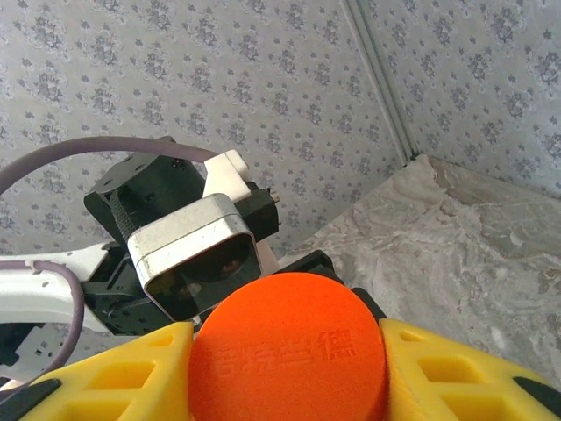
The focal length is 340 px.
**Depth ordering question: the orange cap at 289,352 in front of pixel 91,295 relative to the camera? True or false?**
true

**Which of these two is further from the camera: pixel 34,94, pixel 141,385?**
pixel 34,94

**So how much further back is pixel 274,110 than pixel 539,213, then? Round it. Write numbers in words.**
eighteen centimetres

